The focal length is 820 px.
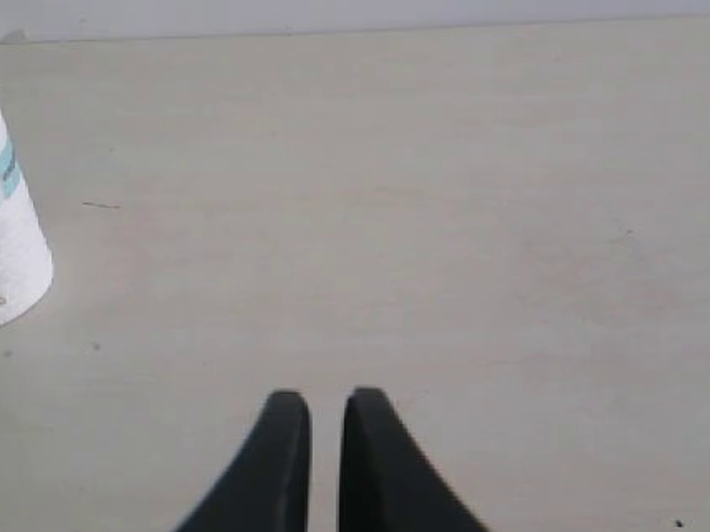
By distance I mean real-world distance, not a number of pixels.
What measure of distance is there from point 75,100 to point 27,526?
357mm

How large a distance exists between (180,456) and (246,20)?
1.409 feet

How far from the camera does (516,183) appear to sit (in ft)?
1.56

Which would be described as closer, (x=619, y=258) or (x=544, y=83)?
(x=619, y=258)

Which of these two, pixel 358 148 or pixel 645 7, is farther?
pixel 645 7

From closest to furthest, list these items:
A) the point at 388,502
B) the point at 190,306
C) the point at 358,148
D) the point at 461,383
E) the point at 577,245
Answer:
the point at 388,502
the point at 461,383
the point at 190,306
the point at 577,245
the point at 358,148

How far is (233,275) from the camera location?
41.3 centimetres

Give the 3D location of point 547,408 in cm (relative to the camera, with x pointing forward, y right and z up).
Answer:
(34.1, 7.9, -5.8)

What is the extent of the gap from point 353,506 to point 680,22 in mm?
653

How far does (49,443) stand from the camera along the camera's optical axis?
1.088ft

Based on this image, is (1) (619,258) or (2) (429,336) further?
(1) (619,258)

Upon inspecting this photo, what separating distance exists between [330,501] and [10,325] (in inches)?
7.18

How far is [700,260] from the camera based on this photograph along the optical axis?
0.41 m

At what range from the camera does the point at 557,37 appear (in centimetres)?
64.2

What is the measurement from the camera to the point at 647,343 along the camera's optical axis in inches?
14.55

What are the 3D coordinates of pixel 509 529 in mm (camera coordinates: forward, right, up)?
(298, 55, -93)

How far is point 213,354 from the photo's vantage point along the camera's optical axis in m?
0.37

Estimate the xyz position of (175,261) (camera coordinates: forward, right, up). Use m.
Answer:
(0.423, -0.093, 0.002)

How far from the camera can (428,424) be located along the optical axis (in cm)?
33.5

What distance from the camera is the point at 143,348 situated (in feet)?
1.23

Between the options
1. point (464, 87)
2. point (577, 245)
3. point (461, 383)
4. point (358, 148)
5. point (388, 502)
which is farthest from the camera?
point (464, 87)

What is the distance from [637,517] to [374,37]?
45.3 centimetres

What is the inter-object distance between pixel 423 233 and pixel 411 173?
0.202 ft
